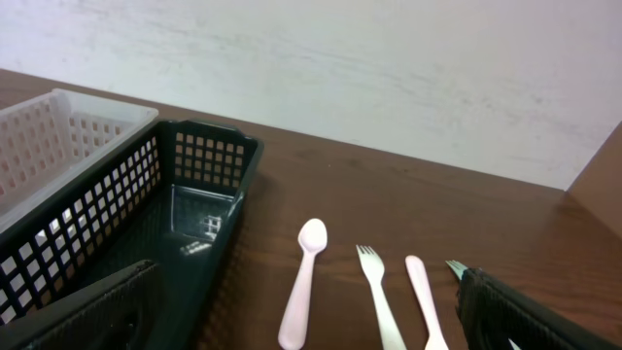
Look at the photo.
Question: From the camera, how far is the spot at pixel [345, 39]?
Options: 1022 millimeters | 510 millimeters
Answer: 510 millimeters

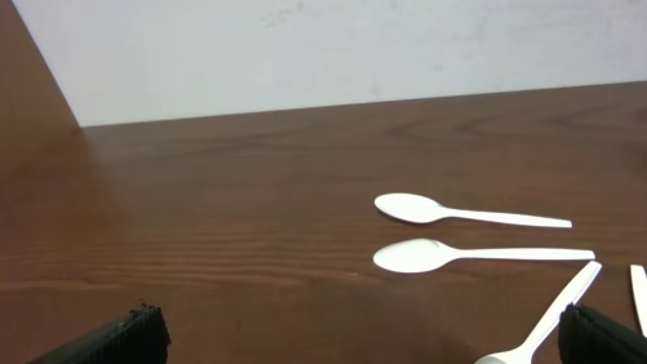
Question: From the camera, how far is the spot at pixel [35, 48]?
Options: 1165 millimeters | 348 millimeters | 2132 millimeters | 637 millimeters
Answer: 637 millimeters

